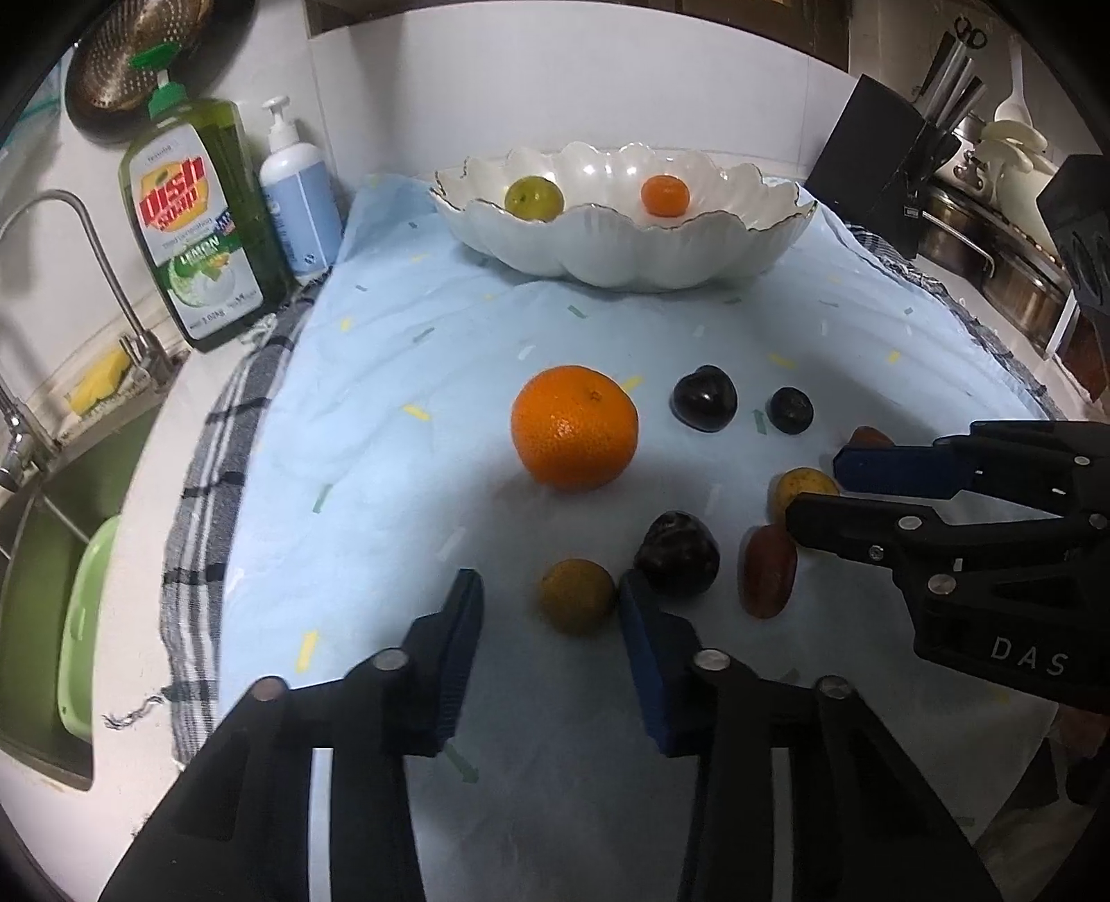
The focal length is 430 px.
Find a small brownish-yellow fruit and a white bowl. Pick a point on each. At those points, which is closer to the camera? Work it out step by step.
Small brownish-yellow fruit: at (578, 597), depth ≈ 11.5 cm
White bowl: at (624, 250), depth ≈ 19.3 cm
Comparison: 11.5 < 19.3
Closer: small brownish-yellow fruit
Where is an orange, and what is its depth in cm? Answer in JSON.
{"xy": [574, 427], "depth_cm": 13.5}
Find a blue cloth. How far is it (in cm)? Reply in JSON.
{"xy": [388, 431], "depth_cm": 17.9}
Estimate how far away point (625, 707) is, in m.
0.105
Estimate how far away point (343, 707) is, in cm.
6.1
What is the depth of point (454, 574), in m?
0.134
